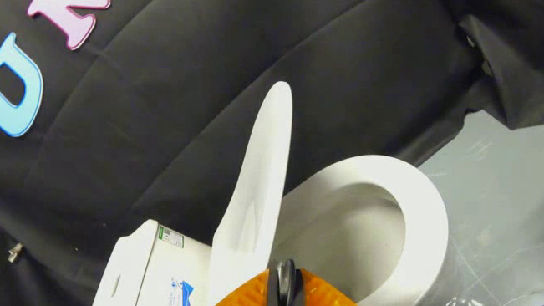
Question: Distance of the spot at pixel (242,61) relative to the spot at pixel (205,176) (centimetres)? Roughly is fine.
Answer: ~38 cm.

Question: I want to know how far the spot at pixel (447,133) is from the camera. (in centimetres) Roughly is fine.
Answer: ~80 cm.

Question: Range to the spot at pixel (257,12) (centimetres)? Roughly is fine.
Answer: ~60 cm.

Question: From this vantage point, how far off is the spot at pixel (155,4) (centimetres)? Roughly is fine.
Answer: ~54 cm.

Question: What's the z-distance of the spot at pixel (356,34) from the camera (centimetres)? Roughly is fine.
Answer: ~66 cm.

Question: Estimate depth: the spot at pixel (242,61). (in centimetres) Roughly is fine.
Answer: ~65 cm.

